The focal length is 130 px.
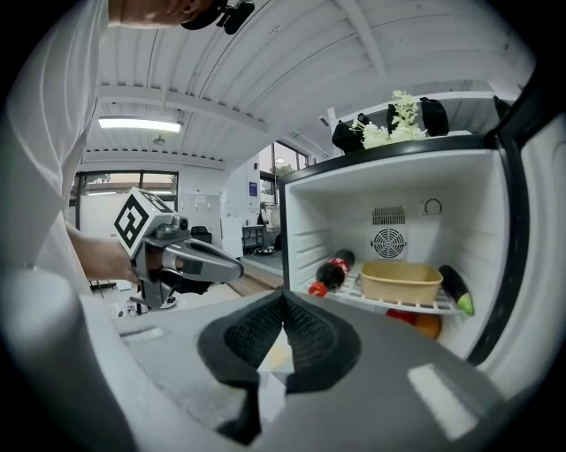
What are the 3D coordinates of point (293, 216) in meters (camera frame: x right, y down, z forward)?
(0.020, -0.018, 0.295)

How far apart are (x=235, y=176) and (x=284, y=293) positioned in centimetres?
401.7

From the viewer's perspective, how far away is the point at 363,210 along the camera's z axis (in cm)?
35.7

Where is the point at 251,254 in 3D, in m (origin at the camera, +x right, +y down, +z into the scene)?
(-0.939, 0.873, 3.746)

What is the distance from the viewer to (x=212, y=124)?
6.409 ft

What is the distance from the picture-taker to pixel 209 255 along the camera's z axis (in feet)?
0.525

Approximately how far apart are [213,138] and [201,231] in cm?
218.0

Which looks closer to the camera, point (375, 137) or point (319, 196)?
point (375, 137)

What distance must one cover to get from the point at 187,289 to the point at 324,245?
350 millimetres

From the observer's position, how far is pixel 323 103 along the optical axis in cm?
142.4

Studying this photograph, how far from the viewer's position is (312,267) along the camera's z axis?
1.134ft

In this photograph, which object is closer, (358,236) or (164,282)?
(164,282)

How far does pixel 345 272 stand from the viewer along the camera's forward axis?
0.266 m

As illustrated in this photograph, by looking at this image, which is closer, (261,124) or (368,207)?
(368,207)

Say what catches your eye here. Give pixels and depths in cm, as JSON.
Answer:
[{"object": "cola bottle", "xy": [334, 270], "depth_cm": 25.3}, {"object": "tan container", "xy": [401, 281], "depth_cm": 17.7}]

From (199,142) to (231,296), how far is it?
320.6 cm

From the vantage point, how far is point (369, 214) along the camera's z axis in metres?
0.348

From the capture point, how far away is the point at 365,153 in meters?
0.169
